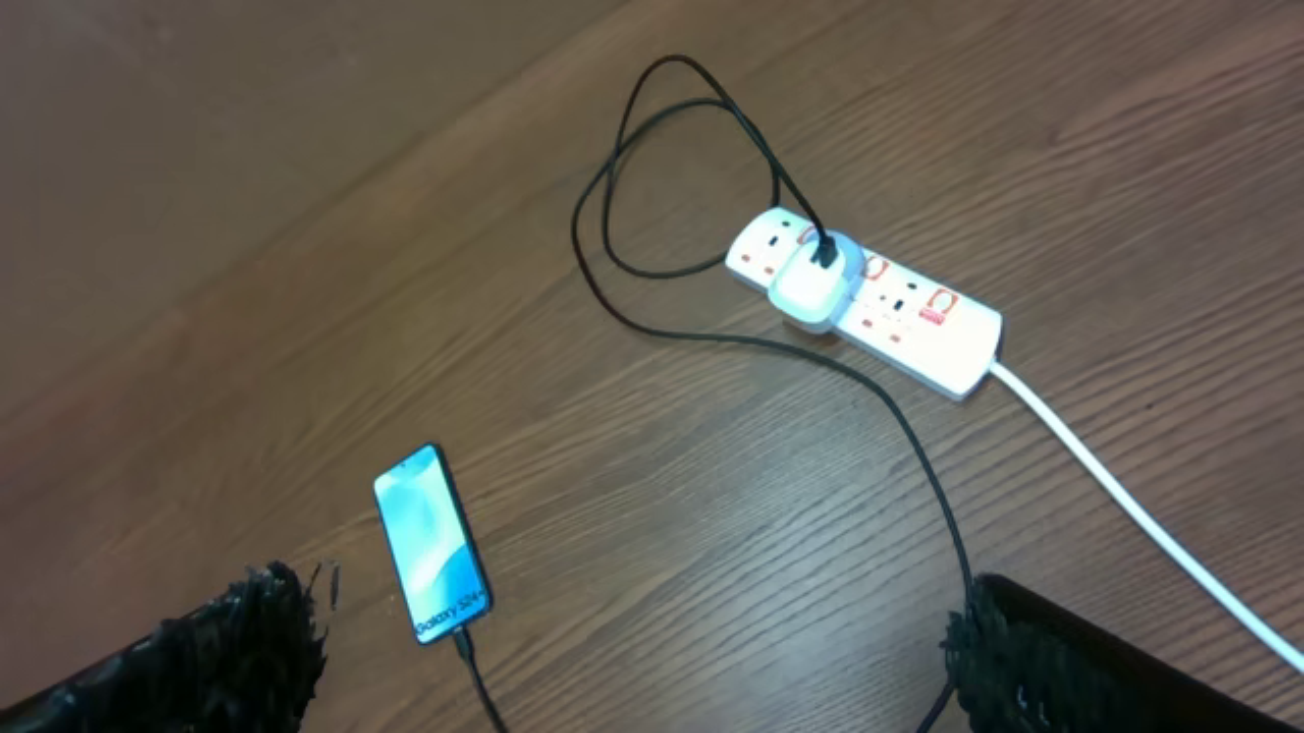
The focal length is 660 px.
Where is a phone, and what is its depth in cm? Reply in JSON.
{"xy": [432, 546], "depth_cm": 56.8}
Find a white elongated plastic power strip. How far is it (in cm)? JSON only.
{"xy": [903, 316], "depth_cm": 47.1}
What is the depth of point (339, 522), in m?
0.617
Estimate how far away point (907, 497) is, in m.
0.458
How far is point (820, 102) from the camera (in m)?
0.578
